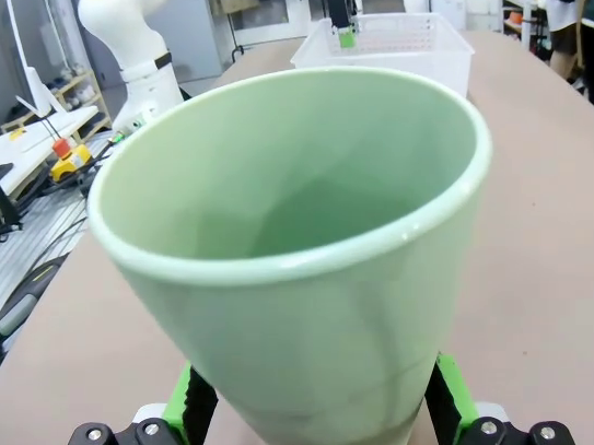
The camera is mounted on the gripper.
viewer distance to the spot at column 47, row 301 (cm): 29.7
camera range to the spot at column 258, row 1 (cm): 336.3
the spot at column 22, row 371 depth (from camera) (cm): 23.9
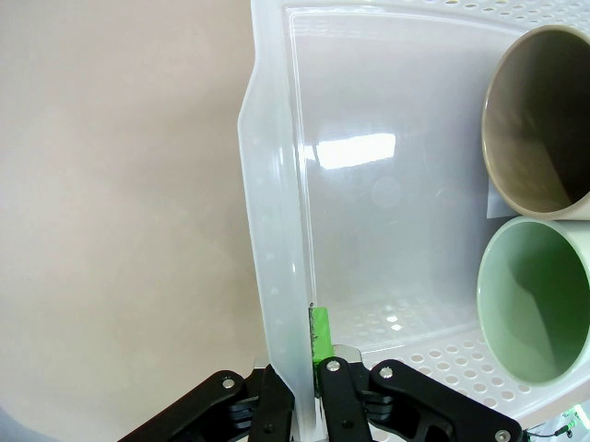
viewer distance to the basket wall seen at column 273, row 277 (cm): 9.1
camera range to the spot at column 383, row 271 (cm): 19.5
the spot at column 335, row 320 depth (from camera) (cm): 20.4
